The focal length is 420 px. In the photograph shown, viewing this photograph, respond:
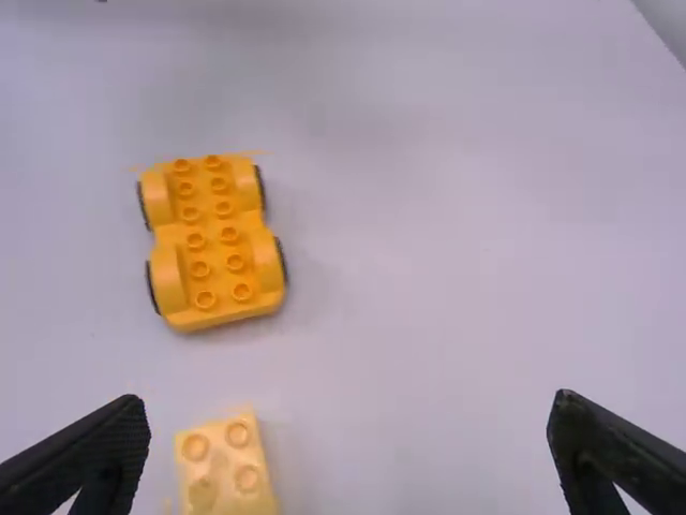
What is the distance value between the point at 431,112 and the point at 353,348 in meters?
0.194

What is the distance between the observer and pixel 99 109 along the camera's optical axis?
26.7 centimetres

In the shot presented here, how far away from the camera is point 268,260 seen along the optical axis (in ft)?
0.632

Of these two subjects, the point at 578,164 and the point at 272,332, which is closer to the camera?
the point at 272,332

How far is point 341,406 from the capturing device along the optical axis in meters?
0.194

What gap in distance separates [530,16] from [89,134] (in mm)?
403

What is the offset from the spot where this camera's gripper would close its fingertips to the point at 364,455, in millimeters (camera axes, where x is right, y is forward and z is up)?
(8, 90, -50)

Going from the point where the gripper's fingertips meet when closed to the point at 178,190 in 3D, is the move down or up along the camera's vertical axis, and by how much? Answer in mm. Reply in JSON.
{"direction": "up", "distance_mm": 71}

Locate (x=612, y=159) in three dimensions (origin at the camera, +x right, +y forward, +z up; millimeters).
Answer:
(201, 312, 77)

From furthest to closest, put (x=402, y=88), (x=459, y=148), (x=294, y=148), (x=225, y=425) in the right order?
(x=402, y=88) > (x=459, y=148) > (x=294, y=148) > (x=225, y=425)

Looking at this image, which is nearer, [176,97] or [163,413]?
[163,413]

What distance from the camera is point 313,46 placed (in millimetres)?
332

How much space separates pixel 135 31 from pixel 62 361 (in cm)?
25.3

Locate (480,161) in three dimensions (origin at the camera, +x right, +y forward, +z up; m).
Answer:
(0.094, 0.290, 0.070)

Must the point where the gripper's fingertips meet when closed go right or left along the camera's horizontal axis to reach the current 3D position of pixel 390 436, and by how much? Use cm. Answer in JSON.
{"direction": "right", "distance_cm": 2.0}

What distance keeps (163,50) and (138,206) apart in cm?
14.3

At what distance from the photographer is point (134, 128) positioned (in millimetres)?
263

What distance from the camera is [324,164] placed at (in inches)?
10.58

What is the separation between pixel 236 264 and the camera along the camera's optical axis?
0.652 feet

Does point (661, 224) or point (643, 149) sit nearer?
point (661, 224)

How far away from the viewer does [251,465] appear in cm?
16.1

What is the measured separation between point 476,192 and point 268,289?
0.514 ft

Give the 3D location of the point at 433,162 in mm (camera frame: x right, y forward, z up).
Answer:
(60, 283, 67)

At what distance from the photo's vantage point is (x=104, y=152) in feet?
0.821

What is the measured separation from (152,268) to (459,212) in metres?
0.178

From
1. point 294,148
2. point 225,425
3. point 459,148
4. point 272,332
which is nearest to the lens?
point 225,425

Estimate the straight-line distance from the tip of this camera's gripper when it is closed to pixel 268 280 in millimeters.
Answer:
107
